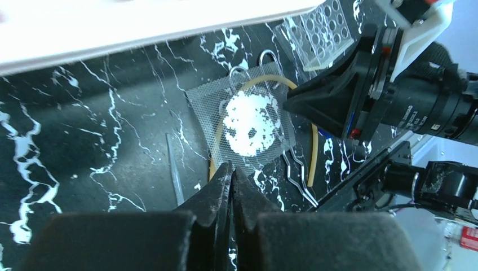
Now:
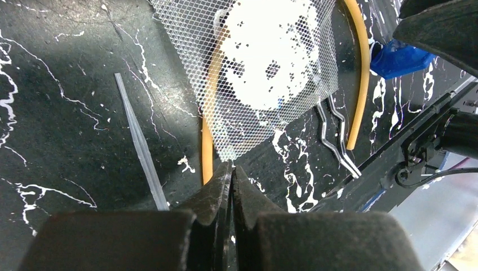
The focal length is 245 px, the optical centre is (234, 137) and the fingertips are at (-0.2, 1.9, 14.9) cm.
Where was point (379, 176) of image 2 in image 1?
[338, 210]
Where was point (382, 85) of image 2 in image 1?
[329, 142]
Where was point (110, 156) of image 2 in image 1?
[158, 180]
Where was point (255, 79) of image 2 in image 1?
[242, 138]
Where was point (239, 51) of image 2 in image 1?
[233, 123]
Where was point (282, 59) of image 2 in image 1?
[257, 127]
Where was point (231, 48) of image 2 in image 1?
[229, 122]
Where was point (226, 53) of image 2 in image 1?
[226, 124]
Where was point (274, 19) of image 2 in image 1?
[252, 106]
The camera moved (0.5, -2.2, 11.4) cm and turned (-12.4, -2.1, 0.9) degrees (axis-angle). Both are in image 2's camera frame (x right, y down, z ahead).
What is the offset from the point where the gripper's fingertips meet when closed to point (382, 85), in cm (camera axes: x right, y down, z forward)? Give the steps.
Match in image 1: (329, 142)
Lens distortion: small
Corrected for the turn = (329, 142) rotated by (12.4, 2.1, -0.9) degrees = (341, 86)
Parallax in x = 341 - 382 = -41 px
Pixels from centre = 341 - 234 = 107 px
Depth = (focal length · move right - pixels from centre · move ahead) / parallax = (245 · 0.5 - 107 · 11.4) / (-41) = (122.5 - 1219.8) / (-41) = -1097.3 / (-41) = 26.8 cm
Right of the camera ≈ 16.4 cm
Down from the camera ≈ -5.8 cm
From the fingertips = (right, down, depth) - fingertips = (16.4, -5.8, 26.8) - (-0.2, 1.9, 14.9) = (16.6, -7.7, 11.9) cm
Between the fingers? no
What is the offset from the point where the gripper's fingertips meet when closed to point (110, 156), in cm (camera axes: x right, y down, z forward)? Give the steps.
Match in image 1: (158, 180)
Lens distortion: small
Corrected for the turn = (158, 180) rotated by (12.4, 2.1, -0.9) degrees = (169, 127)
Parallax in x = 169 - 110 = 59 px
Pixels from centre = 169 - 234 = -65 px
Depth = (focal length · move right - pixels from centre · move ahead) / parallax = (245 · 0.5 - (-65) · 11.4) / 59 = (122.5 - (-741)) / 59 = 863.5 / 59 = 14.6 cm
Right of the camera = (x - centre x) · depth / focal length = (110 - 234) · 14.6 / 245 = -7.4 cm
Down from the camera = (y - centre y) · depth / focal length = (156 - 137) · 14.6 / 245 = 1.1 cm
From the fingertips = (right, down, depth) - fingertips = (-7.4, 1.1, 14.6) - (-0.2, 1.9, 14.9) = (-7.2, -0.8, -0.3) cm
Between the fingers? no
